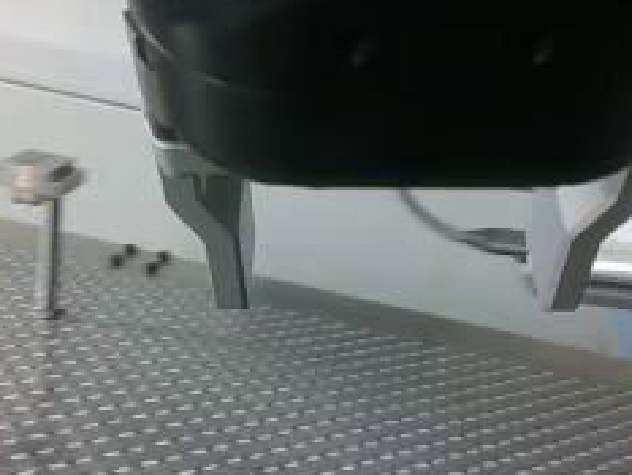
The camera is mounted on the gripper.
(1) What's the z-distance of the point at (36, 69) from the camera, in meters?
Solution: 1.200 meters.
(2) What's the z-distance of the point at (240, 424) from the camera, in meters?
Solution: 0.479 meters.
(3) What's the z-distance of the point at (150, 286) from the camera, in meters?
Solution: 0.642 meters.
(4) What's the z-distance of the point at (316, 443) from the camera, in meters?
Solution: 0.470 meters.
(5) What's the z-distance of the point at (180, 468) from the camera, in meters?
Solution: 0.427 meters.
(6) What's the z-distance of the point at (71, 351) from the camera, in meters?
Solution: 0.524 meters.
